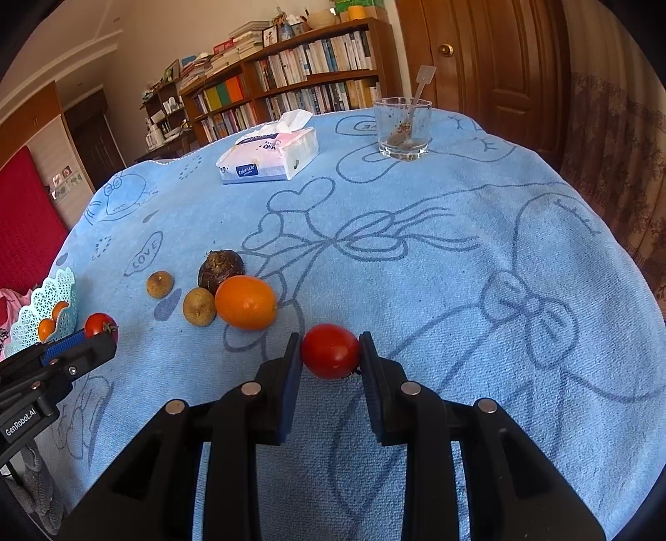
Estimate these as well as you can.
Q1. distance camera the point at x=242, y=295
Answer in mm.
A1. 147 millimetres

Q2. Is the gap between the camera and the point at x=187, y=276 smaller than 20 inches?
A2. Yes

